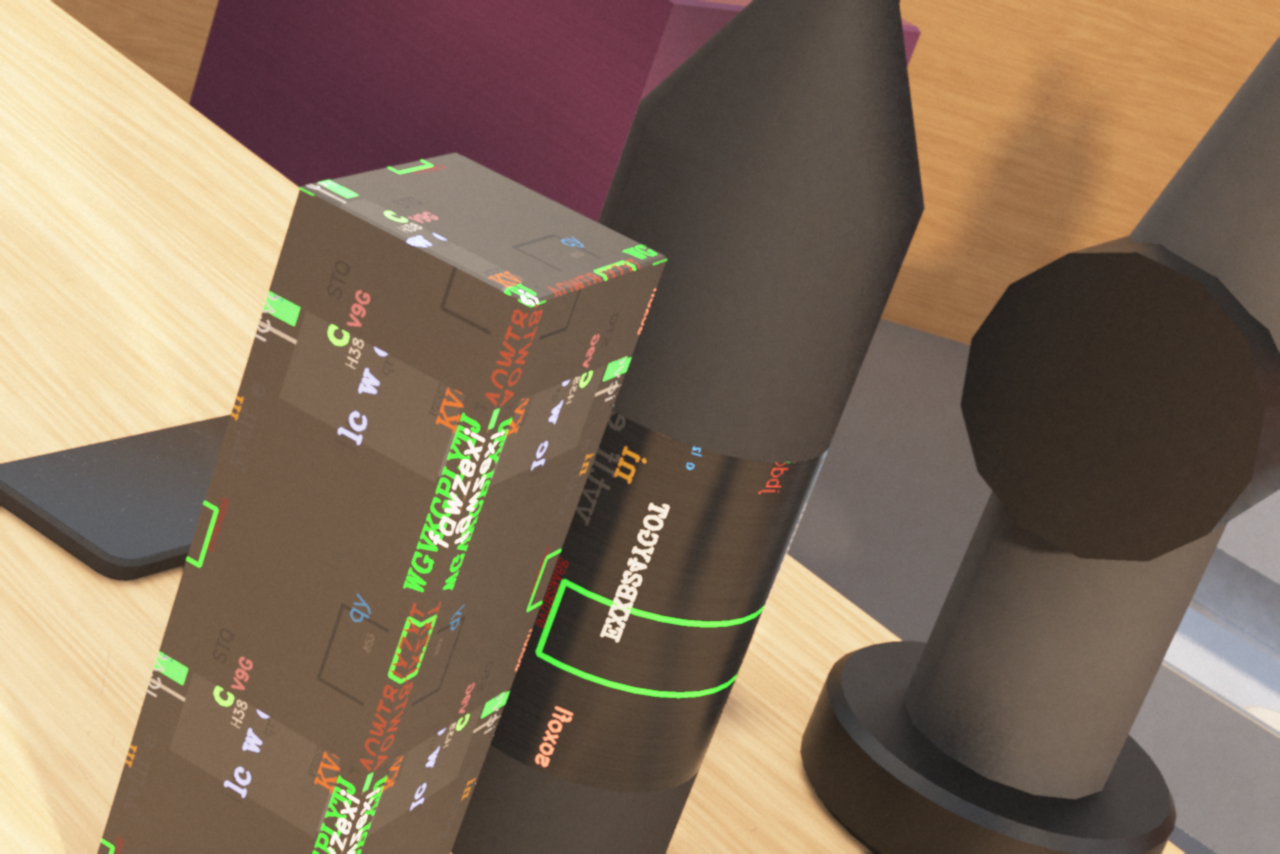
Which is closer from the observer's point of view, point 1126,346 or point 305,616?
point 305,616

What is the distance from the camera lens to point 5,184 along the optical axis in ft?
3.861

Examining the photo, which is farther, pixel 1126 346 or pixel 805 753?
pixel 805 753

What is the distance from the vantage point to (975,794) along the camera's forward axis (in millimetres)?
870

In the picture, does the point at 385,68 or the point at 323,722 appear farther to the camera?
the point at 385,68

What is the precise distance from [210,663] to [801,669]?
364mm

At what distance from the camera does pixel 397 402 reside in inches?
25.06

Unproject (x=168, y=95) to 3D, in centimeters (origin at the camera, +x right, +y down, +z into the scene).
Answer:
(-25.0, -17.6, 137.2)

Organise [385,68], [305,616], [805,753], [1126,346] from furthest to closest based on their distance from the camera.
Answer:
[385,68]
[805,753]
[1126,346]
[305,616]

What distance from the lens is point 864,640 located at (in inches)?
40.94

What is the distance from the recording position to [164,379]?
1.042 meters

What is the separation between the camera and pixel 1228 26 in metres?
4.429

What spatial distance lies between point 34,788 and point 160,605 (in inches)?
5.15

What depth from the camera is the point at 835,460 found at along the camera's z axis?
387.8 cm

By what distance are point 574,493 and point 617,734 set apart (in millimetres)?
101

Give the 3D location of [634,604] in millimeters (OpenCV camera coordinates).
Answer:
(-2, 52, 754)

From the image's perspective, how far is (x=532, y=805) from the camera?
0.780 meters

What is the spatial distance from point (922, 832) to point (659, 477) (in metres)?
0.198

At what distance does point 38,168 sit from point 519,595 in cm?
58.9

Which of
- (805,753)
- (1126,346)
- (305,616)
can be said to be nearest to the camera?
(305,616)

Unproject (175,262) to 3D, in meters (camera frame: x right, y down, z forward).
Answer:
(-0.208, -0.074, 1.160)

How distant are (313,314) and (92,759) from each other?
0.203 metres

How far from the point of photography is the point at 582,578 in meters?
0.755
